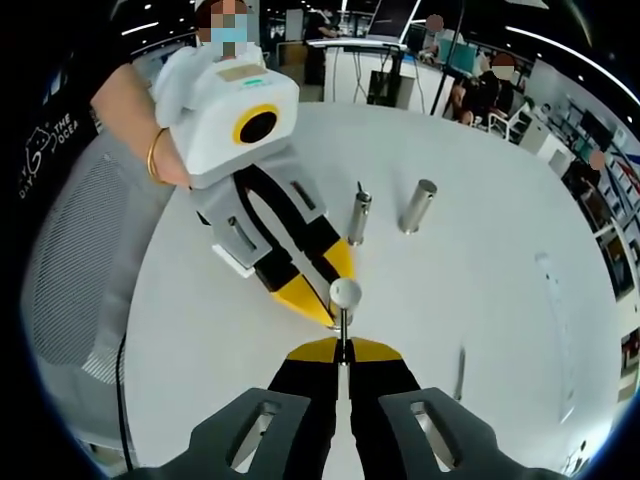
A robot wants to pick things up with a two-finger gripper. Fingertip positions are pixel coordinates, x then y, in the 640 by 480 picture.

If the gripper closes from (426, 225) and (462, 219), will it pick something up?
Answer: No

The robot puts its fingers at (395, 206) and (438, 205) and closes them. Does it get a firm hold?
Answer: Yes

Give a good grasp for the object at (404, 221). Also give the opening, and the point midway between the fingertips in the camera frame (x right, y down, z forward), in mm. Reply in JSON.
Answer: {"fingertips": [[400, 196], [435, 215]], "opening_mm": 42, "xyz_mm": [89, -40, 209]}

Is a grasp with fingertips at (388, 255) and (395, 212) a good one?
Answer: No

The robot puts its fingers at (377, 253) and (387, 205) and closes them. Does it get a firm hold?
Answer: No

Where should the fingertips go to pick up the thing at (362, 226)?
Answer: [[349, 211], [369, 229]]

